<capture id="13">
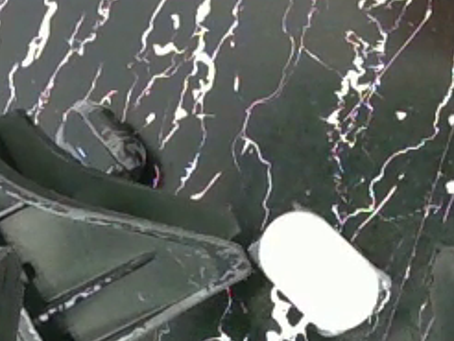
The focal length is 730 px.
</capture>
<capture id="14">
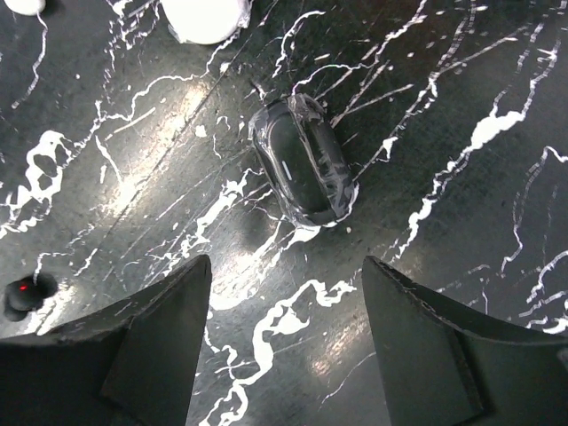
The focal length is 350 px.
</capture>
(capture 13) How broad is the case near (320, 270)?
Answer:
41 mm
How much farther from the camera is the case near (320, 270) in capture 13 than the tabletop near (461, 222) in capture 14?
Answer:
160 mm
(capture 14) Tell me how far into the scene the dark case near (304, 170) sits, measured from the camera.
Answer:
167 mm
